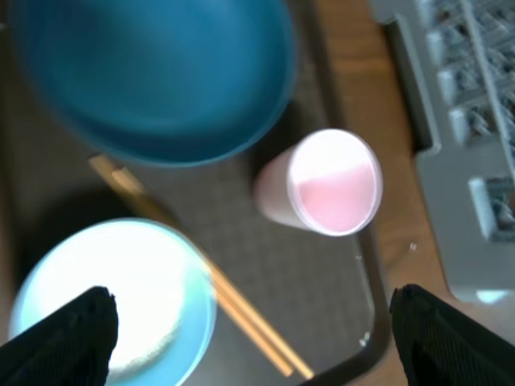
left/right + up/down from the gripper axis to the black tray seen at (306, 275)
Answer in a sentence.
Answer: You'd move 5.0 cm to the right and 17.3 cm down.
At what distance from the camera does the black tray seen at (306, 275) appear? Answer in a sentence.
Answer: It's 35.8 cm away.
